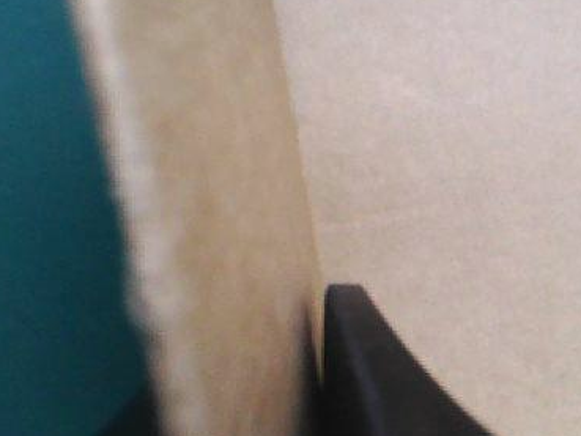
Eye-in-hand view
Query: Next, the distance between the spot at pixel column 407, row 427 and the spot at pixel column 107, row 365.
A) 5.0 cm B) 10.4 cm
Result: B
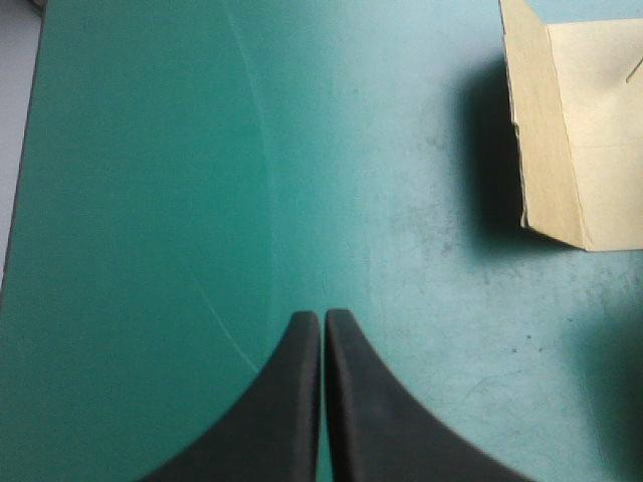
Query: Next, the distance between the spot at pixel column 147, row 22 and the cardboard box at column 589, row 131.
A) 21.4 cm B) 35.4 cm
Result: B
